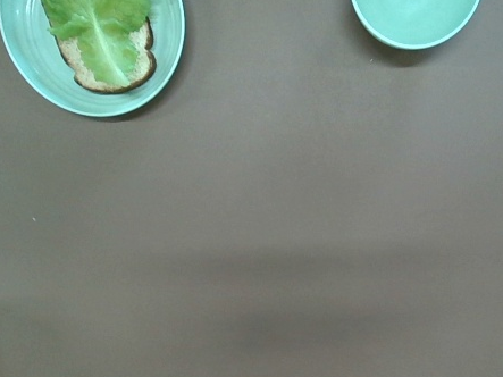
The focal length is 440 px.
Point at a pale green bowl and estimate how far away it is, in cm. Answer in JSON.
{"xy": [411, 13], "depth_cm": 46.7}
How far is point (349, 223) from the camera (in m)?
0.532
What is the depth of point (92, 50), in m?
0.461
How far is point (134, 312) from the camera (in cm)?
55.9
